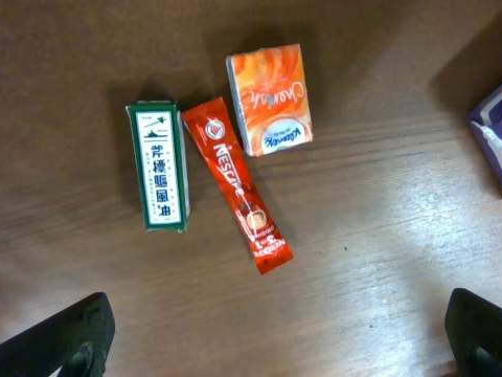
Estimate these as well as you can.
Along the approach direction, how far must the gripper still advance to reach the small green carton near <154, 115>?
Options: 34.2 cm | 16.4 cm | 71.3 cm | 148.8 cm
16.4 cm
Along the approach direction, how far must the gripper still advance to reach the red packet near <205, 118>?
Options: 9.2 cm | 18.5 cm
18.5 cm
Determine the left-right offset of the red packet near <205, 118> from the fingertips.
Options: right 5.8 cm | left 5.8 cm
left 5.8 cm
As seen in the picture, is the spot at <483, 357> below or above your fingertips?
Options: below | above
below
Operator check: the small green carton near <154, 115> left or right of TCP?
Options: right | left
left
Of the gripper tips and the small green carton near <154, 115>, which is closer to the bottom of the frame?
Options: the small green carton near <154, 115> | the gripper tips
the gripper tips
